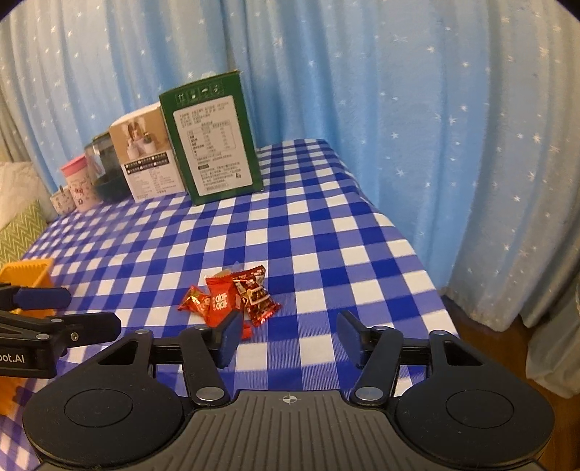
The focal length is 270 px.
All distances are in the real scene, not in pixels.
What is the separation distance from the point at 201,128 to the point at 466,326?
1181 millimetres

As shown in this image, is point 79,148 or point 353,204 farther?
point 79,148

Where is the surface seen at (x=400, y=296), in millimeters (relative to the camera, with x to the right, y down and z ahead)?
(107, 45, 245)

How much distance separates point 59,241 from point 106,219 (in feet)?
0.47

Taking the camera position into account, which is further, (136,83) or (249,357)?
(136,83)

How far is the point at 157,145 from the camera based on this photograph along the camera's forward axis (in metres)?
0.45

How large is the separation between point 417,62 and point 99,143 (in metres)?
0.78

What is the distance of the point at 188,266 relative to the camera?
1.076ft

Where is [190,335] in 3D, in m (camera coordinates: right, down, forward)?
(-0.035, 0.030, 0.088)

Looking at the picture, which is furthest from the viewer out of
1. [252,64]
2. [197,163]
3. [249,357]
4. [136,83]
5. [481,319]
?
[481,319]

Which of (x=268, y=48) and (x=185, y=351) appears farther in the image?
(x=268, y=48)

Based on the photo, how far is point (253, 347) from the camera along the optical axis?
0.754 feet

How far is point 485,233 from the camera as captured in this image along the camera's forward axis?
0.74 metres

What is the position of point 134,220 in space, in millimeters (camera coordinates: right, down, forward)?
(-296, -57, 456)

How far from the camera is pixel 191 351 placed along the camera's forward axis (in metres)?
0.08

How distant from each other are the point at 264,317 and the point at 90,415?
216 mm

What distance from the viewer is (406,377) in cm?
17.0

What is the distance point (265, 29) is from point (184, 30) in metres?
0.20

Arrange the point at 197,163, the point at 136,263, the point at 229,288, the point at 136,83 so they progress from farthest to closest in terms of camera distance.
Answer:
the point at 136,83
the point at 197,163
the point at 136,263
the point at 229,288

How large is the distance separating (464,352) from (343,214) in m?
0.30

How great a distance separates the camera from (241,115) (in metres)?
0.37

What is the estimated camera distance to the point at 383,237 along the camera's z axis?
1.033 ft

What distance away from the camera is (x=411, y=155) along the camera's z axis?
66.2cm
